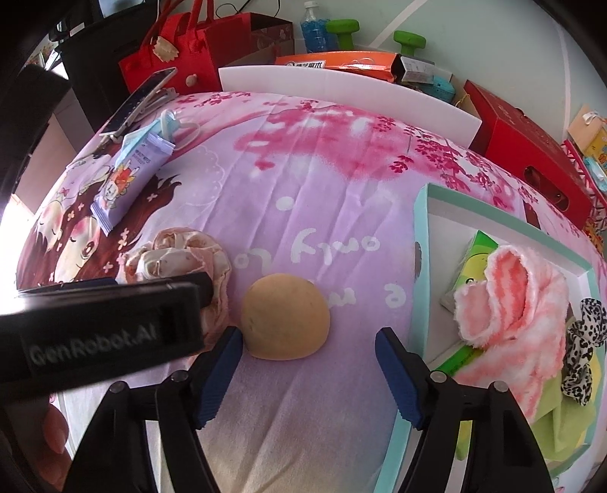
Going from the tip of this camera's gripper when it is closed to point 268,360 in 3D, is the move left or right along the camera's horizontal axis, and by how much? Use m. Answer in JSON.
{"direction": "left", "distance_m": 0.024}

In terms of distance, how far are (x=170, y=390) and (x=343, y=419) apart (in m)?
0.093

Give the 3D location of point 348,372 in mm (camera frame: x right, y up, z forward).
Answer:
(23, -59, 122)

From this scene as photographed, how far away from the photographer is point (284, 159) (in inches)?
7.60

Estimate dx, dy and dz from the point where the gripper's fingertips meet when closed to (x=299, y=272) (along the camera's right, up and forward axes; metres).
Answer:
(-0.006, 0.033, 0.020)

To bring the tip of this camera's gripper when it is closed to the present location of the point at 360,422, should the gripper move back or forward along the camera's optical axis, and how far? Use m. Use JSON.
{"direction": "back", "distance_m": 0.020}

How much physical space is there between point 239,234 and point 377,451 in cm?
16.9

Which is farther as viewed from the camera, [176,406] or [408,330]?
[408,330]

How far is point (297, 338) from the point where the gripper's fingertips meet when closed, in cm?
1.5

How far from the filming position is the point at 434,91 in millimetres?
316

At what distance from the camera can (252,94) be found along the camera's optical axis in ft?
0.863

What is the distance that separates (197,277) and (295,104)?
25.4cm

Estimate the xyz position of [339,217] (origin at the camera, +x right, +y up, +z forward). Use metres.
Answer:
(0.024, 0.037, 0.168)

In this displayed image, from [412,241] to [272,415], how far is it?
0.150 metres

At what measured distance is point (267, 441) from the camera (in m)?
0.103

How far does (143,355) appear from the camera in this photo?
47 millimetres

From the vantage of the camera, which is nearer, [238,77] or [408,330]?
[408,330]

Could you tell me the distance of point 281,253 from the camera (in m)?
0.154

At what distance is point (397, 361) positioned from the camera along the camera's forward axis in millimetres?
81

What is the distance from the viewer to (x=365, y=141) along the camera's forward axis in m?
0.209

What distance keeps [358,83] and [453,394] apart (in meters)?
0.340

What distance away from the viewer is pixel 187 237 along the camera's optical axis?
0.134 metres

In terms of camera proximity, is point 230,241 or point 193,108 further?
point 193,108

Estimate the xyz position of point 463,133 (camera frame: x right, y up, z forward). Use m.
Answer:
(0.218, 0.187, 0.232)

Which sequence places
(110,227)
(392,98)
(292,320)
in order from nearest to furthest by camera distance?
(292,320) < (110,227) < (392,98)

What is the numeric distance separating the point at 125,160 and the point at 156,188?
56 mm

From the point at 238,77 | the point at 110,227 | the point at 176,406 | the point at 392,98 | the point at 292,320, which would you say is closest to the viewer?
the point at 176,406
